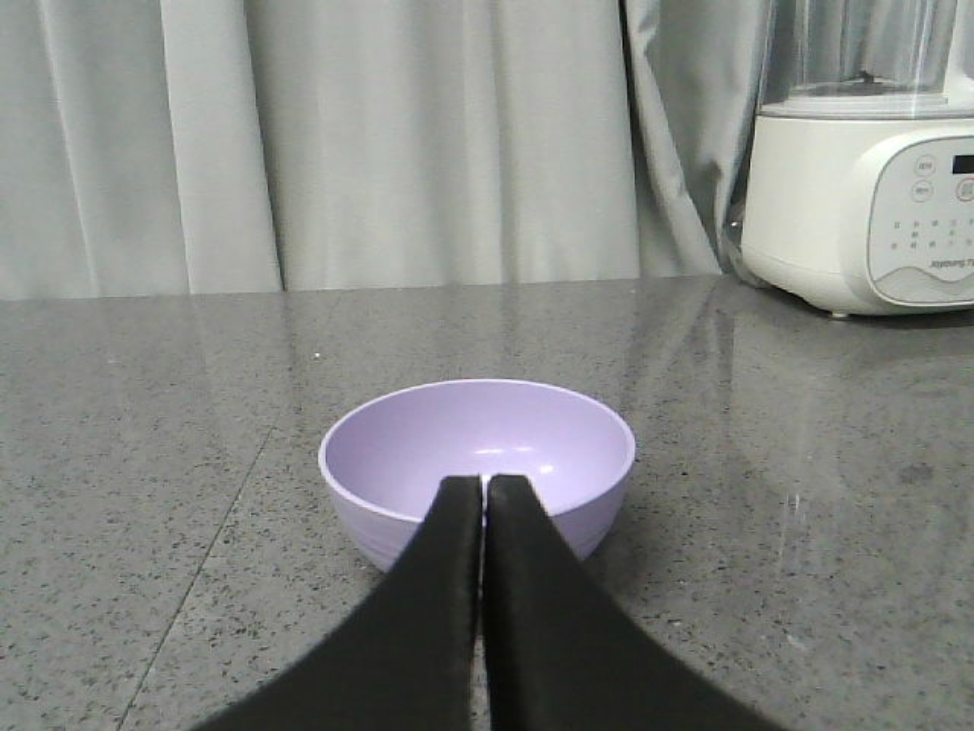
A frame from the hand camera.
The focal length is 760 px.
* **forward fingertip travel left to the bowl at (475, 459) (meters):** 0.232
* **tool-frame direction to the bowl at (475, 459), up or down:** down
